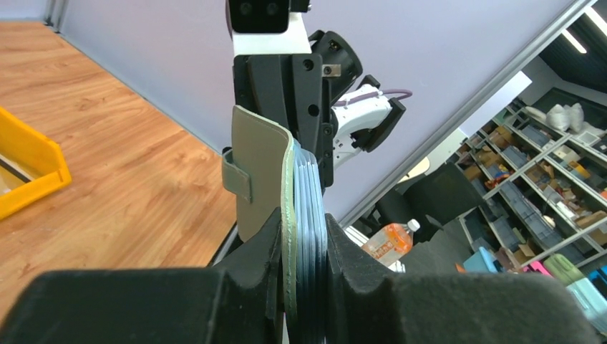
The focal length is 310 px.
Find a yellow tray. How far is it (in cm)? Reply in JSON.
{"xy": [32, 154], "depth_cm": 48.9}
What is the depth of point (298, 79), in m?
0.21
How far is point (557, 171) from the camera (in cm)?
435.1
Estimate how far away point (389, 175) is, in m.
0.91
